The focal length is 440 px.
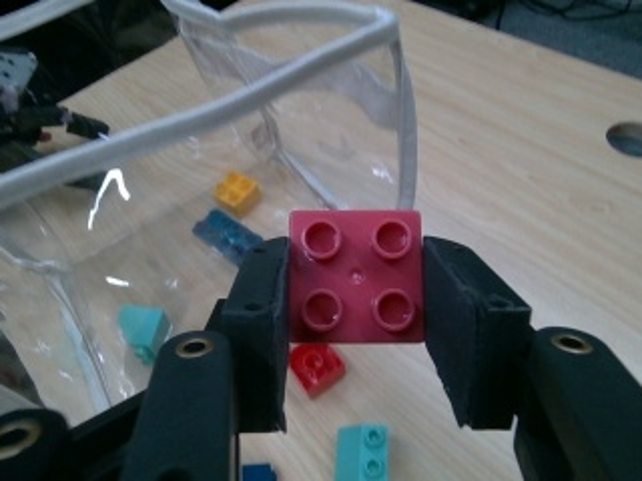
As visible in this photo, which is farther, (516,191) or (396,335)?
(516,191)

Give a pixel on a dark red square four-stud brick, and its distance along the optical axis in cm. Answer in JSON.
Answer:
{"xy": [356, 275], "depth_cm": 11.2}

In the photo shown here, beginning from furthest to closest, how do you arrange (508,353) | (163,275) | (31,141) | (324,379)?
(31,141), (163,275), (324,379), (508,353)

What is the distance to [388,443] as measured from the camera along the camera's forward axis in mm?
253

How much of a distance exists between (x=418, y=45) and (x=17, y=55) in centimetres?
42.2

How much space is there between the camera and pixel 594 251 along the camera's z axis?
1.116 ft

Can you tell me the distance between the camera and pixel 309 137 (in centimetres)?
45.6

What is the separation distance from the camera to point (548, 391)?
0.06 m

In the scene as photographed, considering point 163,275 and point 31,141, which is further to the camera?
point 31,141

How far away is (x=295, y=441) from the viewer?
28.6 centimetres

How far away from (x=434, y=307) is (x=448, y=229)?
28.7cm

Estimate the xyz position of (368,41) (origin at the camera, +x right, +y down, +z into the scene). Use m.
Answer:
(0.020, -0.083, 0.182)

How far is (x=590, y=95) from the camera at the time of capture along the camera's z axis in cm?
44.4

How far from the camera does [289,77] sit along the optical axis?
0.17 m

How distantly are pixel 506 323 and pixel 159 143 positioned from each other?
0.445 feet

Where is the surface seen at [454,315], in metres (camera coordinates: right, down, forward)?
(0.026, 0.014, 0.084)

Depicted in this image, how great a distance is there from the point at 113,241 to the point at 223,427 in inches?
15.62

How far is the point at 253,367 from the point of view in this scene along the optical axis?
0.07 m
